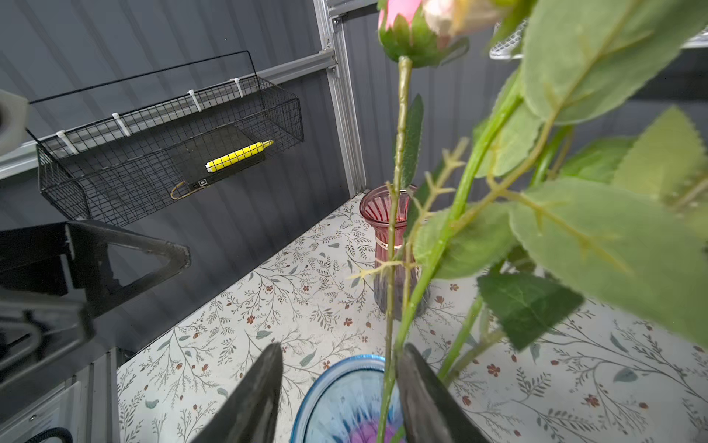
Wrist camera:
Q1. Viewing this photo on a small screen that starts at the top and scrolls down, which of the pink vase near (374, 205) or the stem near (404, 62) comes into view first?
A1. The stem

Q2. With view-space z negative in front of the camera, would the pink vase near (374, 205) or the stem near (404, 62) have a z of greater magnitude? Answer the stem near (404, 62) or the pink vase near (374, 205).
A2. The pink vase

